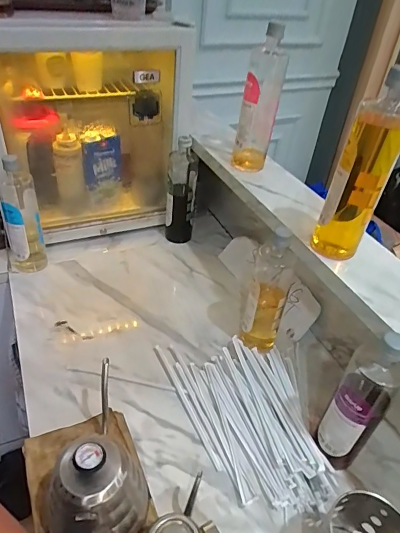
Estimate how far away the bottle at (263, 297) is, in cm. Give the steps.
Edge pixels: (283, 226), (253, 347)
True size ~ 22.9 cm
Apparent size = sqrt((283 - 253)**2 + (347 - 226)**2) = 125 px
Focal length ~ 400 px
Depth = focal length * true size / apparent size = 400 * 22.9 / 125 = 73.3 cm
